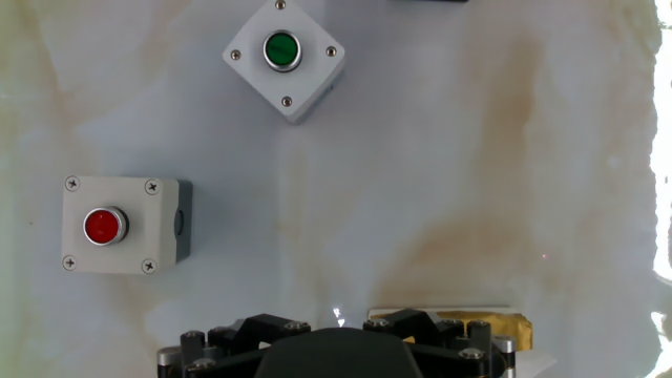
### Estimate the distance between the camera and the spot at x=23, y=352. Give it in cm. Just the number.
44.6

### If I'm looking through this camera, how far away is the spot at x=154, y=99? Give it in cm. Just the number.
44.2

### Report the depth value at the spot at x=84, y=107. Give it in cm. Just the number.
44.1

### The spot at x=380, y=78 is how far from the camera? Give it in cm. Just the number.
44.5

